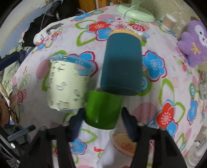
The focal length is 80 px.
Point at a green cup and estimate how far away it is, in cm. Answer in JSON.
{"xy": [102, 109], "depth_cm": 9.4}
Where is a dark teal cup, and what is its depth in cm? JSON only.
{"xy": [121, 64], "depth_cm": 9.9}
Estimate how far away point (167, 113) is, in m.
0.129
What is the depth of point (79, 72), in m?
0.097
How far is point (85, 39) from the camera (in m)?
0.174
